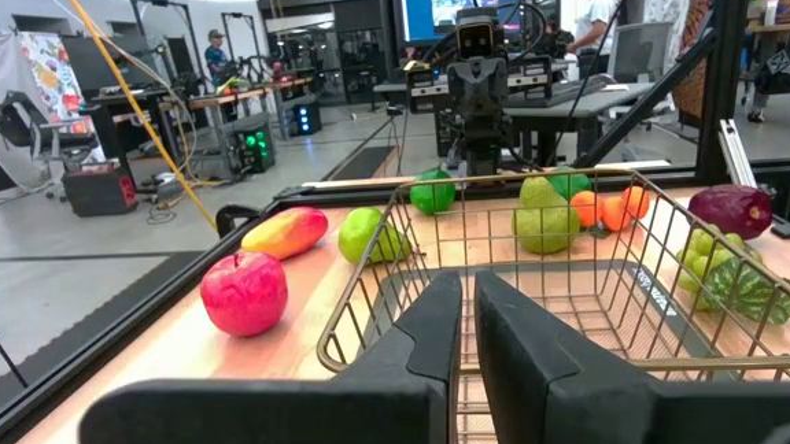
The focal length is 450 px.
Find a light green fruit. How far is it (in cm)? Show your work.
Location: (546, 222)
Opposite edges: (520, 198), (566, 247)
Span in pixels = √((566 − 520)² + (247 − 198)²) = 67 px
Real span ≈ 8.0 cm
Depth = focal length × real span ÷ span in pixels = 450 × 8.0 ÷ 67 = 53.7 cm
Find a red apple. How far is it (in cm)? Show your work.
Location: (244, 288)
Opposite edges: (233, 255), (259, 333)
Span in pixels = √((259 − 233)² + (333 − 255)²) = 82 px
Real span ≈ 7.7 cm
Depth = focal length × real span ÷ span in pixels = 450 × 7.7 ÷ 82 = 42.3 cm
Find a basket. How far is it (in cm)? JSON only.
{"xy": [604, 284], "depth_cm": 45.1}
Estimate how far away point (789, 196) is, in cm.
69.3
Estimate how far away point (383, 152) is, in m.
4.794
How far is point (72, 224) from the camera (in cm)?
360.0
